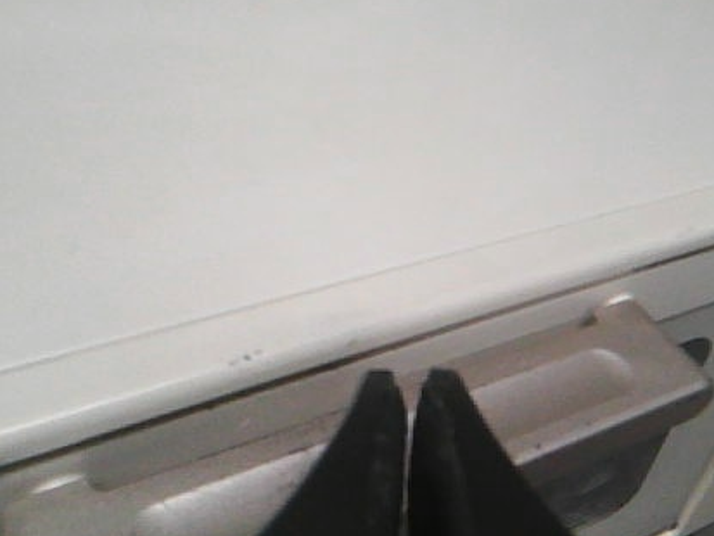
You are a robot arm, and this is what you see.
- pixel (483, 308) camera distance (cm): 16
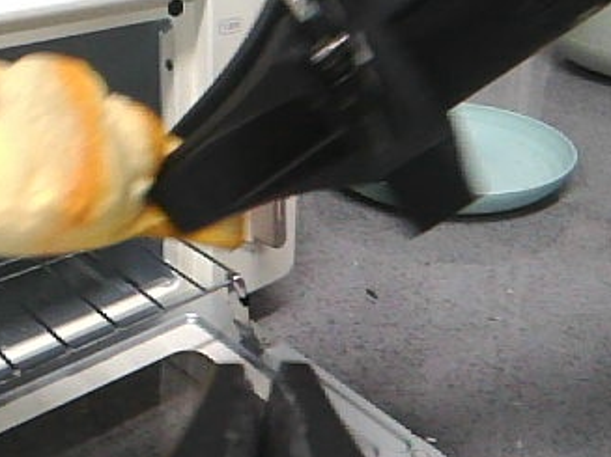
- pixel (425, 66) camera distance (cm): 23
